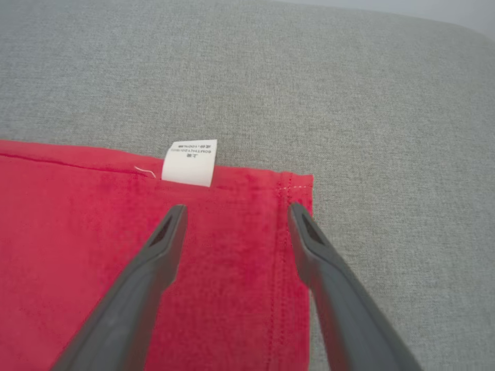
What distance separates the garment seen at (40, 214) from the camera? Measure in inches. about 5.2 in
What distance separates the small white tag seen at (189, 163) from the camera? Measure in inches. about 5.5 in
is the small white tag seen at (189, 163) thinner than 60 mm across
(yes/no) yes
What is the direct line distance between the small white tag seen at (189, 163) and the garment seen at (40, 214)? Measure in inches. about 3.4 in
